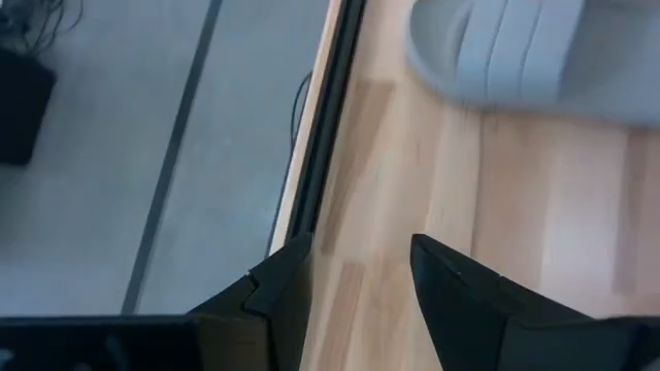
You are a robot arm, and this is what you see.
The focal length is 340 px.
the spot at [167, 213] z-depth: 58 in
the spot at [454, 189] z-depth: 11 in
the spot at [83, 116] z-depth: 73 in
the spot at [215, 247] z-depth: 53 in
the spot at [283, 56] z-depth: 56 in
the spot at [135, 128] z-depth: 66 in
